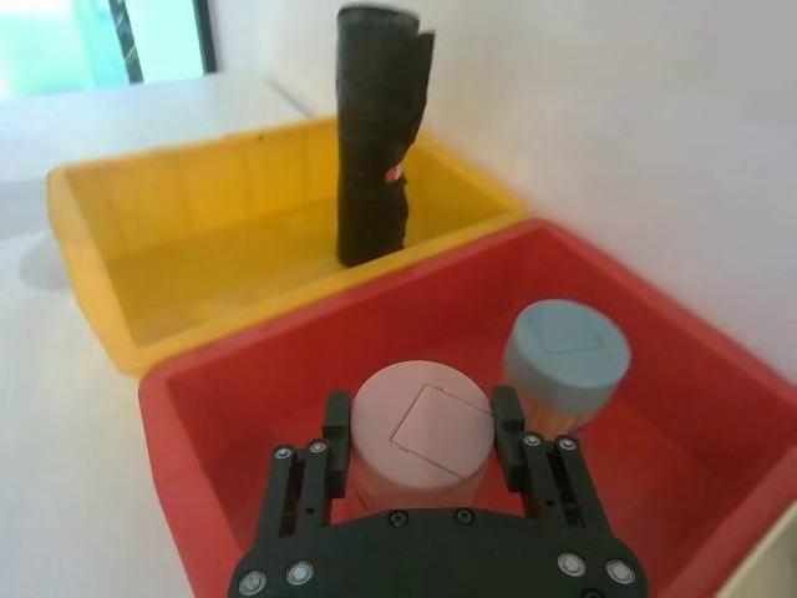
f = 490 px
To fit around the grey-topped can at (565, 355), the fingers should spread 4.6 cm.
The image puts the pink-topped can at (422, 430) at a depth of 16.2 cm.
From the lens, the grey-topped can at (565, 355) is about 19.6 cm away.
